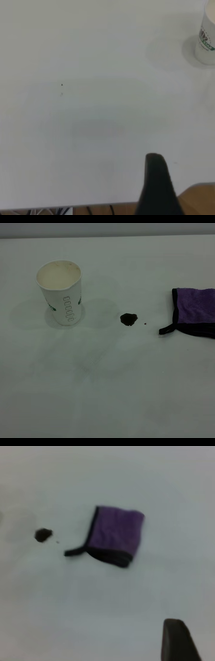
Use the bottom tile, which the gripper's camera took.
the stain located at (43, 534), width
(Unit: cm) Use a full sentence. The true width of the stain located at (43, 534) is 3.6 centimeters.
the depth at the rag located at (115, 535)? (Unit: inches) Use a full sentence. The estimated depth of the rag located at (115, 535) from the camera is 23.1 inches.
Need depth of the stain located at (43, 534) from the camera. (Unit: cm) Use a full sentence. From the lens, the stain located at (43, 534) is about 62.2 centimeters away.
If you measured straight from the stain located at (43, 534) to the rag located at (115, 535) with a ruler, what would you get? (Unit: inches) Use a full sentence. Measured in 3D, the distance from the stain located at (43, 534) to the rag located at (115, 535) is 6.2 inches.
